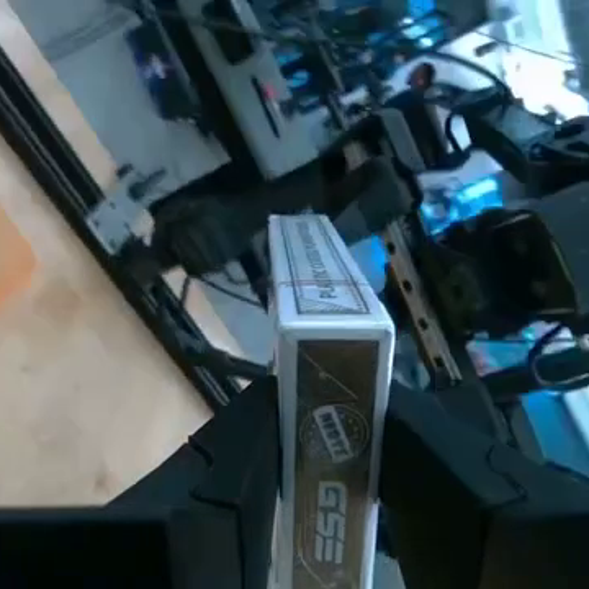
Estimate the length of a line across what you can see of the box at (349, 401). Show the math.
Real span ≈ 1.8 cm
Opposite edges: (279, 401), (389, 401)
Apparent span = 389 - 279 = 110 px
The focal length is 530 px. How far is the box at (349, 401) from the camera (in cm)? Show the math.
Distance = focal length * real span / apparent span = 530 * 1.8 / 110 = 8.7 cm
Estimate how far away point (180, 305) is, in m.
0.72
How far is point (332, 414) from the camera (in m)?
0.09
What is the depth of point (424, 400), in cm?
9.1
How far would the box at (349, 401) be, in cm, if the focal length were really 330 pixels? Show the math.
Distance = focal length * real span / apparent span = 330 * 1.8 / 110 = 5.4 cm
